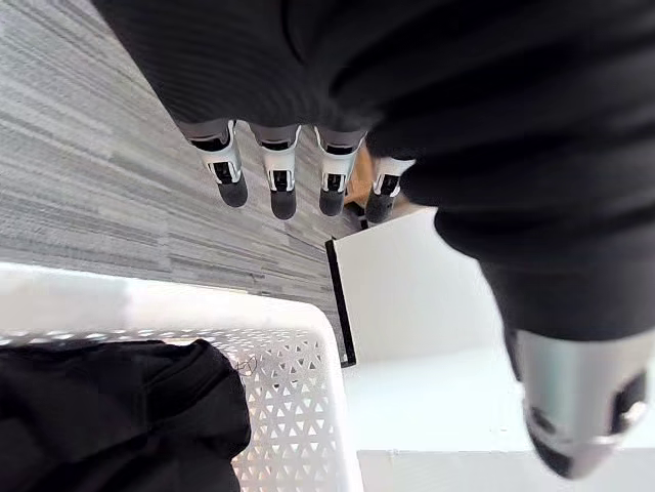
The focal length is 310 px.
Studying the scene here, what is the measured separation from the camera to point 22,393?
0.111 meters

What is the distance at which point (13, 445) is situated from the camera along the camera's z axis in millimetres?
104

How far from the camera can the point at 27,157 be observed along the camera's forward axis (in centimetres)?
53.6

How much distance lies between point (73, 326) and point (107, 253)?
0.612 m

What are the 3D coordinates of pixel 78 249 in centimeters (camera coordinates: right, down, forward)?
(-47.6, -1.3, 57.1)

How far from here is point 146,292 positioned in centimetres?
14.0

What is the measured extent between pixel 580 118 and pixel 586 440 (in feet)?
0.288

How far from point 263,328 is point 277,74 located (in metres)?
0.180

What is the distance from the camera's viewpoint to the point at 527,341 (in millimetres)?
78

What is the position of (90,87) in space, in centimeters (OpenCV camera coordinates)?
(-53.0, -36.8, 66.5)

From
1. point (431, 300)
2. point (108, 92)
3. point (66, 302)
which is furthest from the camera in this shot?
point (431, 300)

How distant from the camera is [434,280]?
49.11 inches

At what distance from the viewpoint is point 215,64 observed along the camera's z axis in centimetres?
6.6

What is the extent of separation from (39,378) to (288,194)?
0.459ft

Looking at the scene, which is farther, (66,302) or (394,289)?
(394,289)

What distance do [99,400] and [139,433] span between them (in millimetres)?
28

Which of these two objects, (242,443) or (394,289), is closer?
(242,443)

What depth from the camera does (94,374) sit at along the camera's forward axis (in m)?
0.135

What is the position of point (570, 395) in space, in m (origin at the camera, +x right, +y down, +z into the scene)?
(0.062, 0.036, 0.080)

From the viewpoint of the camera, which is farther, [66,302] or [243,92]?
[66,302]

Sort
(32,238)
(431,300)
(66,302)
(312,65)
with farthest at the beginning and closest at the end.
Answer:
1. (431,300)
2. (32,238)
3. (66,302)
4. (312,65)

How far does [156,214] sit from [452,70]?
80.7 centimetres

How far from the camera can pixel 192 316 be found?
0.161 meters
